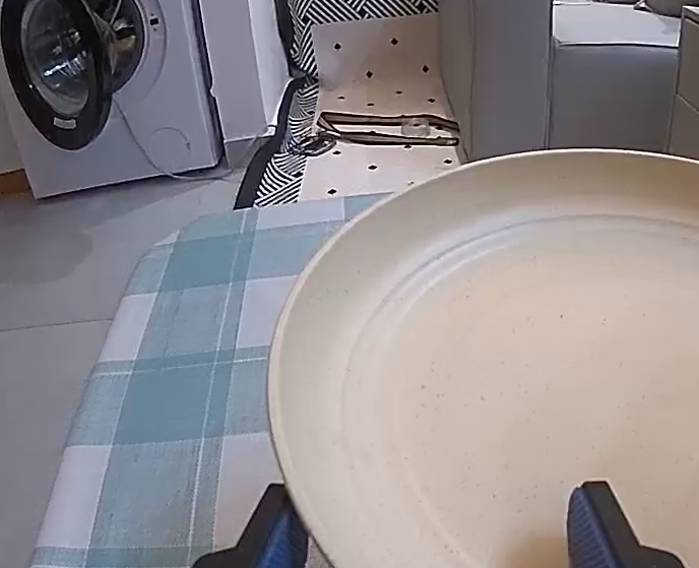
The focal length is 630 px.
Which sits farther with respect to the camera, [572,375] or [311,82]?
[311,82]

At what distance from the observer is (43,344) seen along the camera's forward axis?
120.5cm

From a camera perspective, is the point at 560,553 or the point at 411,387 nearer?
the point at 560,553

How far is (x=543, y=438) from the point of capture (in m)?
0.14

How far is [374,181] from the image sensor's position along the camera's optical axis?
1.52 m

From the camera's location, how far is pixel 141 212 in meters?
1.57

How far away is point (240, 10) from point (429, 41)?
2.487 ft

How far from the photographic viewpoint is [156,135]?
1.60 metres

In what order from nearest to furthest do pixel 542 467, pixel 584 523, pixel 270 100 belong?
pixel 584 523 → pixel 542 467 → pixel 270 100

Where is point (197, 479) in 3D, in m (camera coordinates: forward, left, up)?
(0.322, 0.085, -0.104)

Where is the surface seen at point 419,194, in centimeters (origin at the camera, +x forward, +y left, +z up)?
(18.8, -2.1, 2.7)

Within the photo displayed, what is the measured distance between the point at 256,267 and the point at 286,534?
383 mm

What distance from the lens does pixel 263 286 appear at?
17.99 inches

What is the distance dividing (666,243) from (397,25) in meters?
1.95

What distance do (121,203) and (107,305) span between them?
1.488ft

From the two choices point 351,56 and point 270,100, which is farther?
point 351,56

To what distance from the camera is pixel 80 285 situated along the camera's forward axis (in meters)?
1.36

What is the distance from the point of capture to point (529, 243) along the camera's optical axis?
0.626 feet

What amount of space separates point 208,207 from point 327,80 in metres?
0.77

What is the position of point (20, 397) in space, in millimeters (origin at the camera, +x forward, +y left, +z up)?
(1087, 651, -206)

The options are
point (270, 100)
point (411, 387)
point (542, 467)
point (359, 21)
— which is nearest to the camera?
point (542, 467)

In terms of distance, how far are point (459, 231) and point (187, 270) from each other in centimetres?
33.9

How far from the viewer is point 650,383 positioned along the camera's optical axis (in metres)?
0.15
